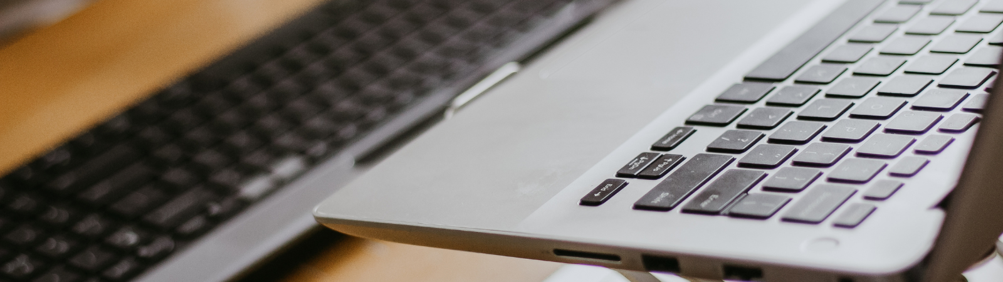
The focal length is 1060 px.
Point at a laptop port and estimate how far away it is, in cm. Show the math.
Pixel: (587, 255)
Opposite edges: (554, 252), (619, 259)
Size in pixels = √((619 - 554)² + (259 - 252)²) = 65 px
Actual size ≈ 2.2 cm
Depth = focal length · actual size / size in pixels = 1060 · 2.2 / 65 = 35.9 cm
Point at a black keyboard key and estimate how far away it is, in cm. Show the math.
Pixel: (683, 182)
Opposite edges: (635, 208), (730, 156)
Size in pixels = √((730 - 635)² + (208 - 156)²) = 108 px
Actual size ≈ 3.8 cm
Depth = focal length · actual size / size in pixels = 1060 · 3.8 / 108 = 37.3 cm
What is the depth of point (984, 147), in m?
0.275
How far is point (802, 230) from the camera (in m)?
0.314
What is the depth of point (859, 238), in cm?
30.1
